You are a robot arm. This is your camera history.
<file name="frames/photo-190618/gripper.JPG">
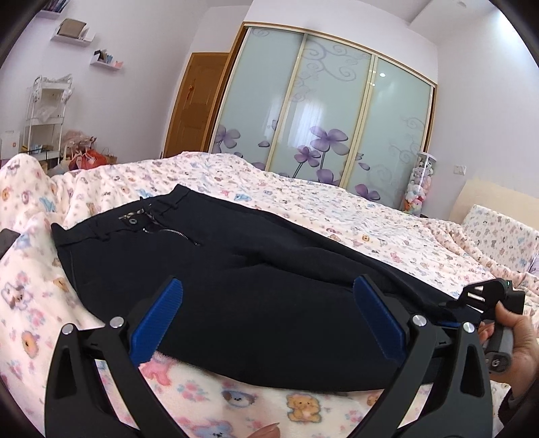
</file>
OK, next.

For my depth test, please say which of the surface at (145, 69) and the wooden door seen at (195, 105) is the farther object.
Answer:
The wooden door seen at (195, 105)
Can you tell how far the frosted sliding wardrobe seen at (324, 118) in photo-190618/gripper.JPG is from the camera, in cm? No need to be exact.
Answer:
199 cm
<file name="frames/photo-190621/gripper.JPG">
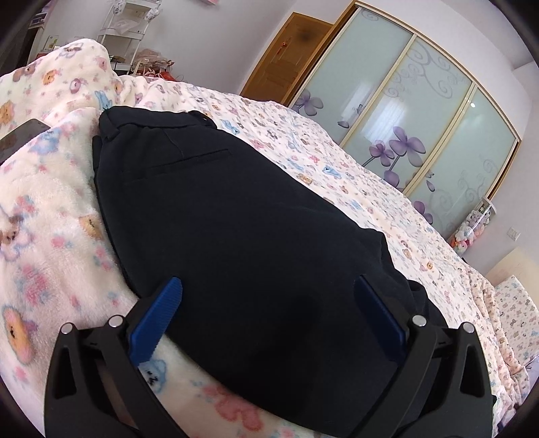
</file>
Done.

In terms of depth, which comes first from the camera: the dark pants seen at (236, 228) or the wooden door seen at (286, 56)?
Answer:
The dark pants
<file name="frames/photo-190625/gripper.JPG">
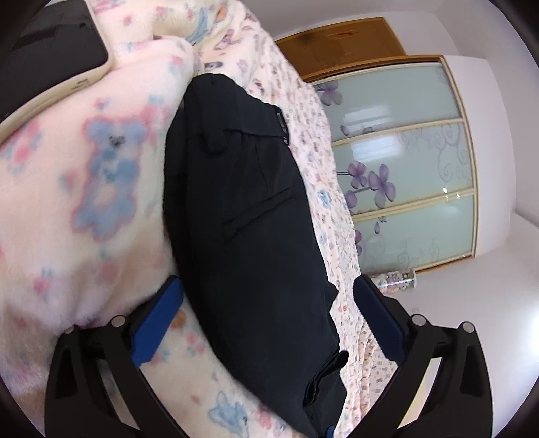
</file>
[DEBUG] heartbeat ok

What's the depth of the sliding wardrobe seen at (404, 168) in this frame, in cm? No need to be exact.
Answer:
183 cm
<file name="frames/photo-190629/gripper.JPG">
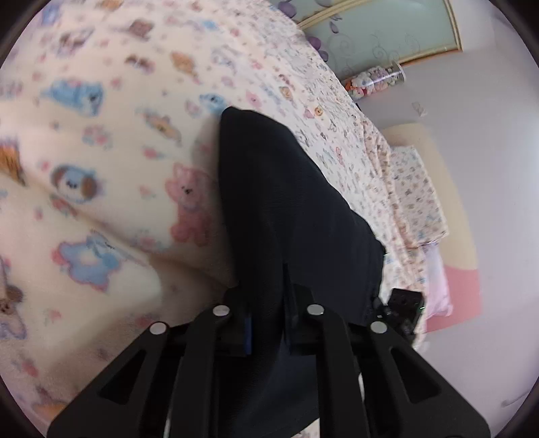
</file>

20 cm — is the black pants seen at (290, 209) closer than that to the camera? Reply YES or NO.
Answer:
YES
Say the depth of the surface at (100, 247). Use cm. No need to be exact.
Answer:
7 cm
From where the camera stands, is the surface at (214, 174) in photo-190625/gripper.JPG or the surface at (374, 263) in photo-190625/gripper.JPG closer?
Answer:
The surface at (214, 174) in photo-190625/gripper.JPG
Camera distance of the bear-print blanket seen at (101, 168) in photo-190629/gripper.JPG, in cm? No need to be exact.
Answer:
7 cm
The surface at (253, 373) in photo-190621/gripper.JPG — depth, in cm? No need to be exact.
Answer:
10 cm
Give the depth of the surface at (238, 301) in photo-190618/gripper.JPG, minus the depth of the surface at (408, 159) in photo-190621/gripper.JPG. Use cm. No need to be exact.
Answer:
-149 cm
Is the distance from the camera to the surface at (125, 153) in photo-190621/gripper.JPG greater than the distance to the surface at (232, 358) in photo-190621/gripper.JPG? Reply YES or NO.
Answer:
YES
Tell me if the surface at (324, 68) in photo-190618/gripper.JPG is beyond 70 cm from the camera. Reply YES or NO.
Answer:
YES
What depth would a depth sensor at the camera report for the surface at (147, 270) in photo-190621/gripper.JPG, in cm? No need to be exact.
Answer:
10 cm
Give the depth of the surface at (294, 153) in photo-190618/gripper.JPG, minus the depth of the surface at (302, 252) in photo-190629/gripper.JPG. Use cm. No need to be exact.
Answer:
201 cm
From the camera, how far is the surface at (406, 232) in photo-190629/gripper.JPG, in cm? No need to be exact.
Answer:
91 cm
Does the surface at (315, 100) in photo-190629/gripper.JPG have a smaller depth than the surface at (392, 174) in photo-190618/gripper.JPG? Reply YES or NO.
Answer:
YES
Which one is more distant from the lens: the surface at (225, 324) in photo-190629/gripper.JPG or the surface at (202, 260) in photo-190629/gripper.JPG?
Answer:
The surface at (202, 260) in photo-190629/gripper.JPG
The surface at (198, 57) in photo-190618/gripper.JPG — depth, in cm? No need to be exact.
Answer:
238 cm
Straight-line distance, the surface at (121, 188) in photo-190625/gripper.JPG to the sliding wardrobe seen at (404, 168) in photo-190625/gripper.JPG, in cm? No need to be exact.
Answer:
238 cm
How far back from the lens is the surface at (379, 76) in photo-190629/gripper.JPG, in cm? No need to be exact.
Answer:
143 cm
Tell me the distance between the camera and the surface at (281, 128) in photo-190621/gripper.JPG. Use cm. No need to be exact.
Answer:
57 cm
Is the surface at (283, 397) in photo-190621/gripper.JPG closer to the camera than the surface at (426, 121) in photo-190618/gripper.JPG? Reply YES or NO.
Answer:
YES
